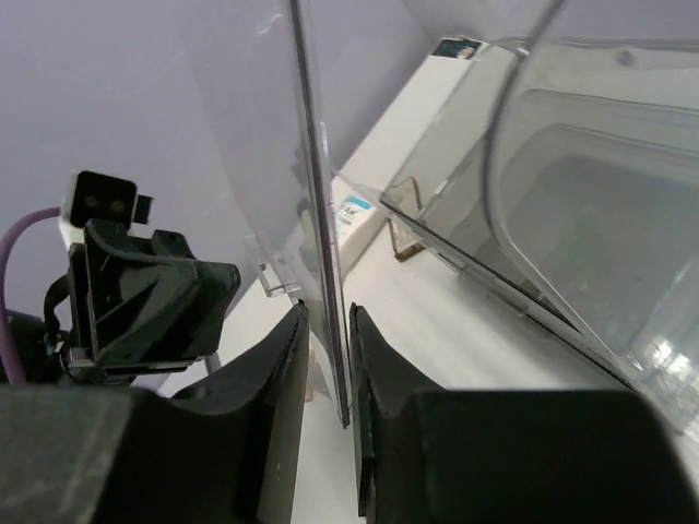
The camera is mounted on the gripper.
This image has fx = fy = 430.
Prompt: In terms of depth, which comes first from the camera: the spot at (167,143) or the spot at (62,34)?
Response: The spot at (62,34)

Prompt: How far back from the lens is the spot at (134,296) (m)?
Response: Approx. 0.232 m

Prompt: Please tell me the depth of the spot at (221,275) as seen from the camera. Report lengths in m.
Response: Approx. 0.223 m

